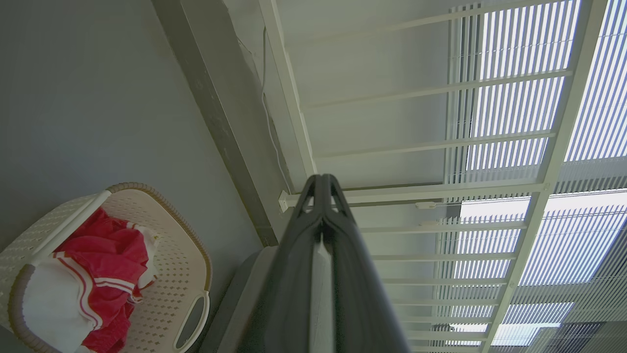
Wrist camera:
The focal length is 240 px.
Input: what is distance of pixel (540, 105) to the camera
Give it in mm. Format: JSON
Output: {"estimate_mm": 725}
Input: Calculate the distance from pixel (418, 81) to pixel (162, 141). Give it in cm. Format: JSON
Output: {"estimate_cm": 86.1}
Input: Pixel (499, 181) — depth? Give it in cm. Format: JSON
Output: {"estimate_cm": 85.4}
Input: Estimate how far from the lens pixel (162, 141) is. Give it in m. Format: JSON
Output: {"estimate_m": 0.555}
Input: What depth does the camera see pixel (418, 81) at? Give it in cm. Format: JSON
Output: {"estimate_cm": 88.9}
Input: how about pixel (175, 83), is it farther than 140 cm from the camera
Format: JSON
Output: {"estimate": false}
